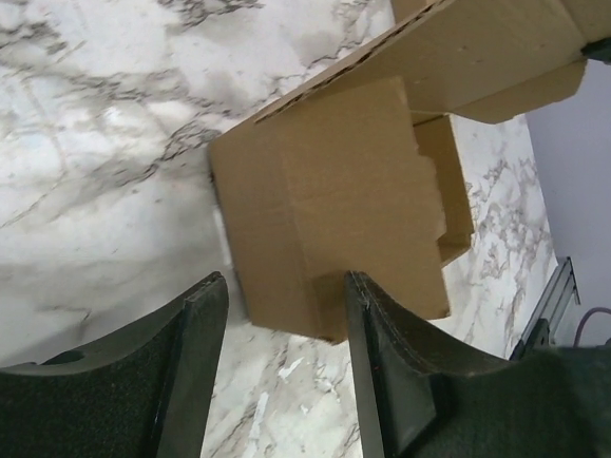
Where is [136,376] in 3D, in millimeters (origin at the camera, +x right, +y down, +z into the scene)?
(-28, 24, 68)

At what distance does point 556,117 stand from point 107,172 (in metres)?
0.72

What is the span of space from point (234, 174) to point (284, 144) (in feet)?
0.12

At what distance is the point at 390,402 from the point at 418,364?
0.59 inches

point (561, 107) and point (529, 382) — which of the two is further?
point (561, 107)

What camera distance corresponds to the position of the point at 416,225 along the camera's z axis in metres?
0.15

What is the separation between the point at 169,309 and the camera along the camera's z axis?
10.4 centimetres

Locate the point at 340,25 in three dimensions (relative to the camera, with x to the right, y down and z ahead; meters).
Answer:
(0.025, -0.148, 0.300)

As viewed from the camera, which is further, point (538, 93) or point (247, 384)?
point (538, 93)

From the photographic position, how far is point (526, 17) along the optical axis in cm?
14.7

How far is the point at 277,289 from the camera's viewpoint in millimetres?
182

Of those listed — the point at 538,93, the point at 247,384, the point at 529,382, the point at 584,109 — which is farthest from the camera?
the point at 584,109

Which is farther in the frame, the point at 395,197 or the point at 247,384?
the point at 247,384

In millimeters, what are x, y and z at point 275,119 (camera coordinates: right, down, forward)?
(-11, -42, 160)

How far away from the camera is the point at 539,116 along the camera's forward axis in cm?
68.4

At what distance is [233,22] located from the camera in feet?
0.74

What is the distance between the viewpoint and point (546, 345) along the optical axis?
0.56 metres

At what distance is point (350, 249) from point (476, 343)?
12.43 inches

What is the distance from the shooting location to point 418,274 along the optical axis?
0.511 ft

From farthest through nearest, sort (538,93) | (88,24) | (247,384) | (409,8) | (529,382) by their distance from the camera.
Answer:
(409,8) > (538,93) > (247,384) > (88,24) > (529,382)

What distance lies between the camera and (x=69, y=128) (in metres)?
0.16

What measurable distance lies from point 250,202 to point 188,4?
0.11 m

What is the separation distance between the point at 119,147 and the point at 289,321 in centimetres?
10.2
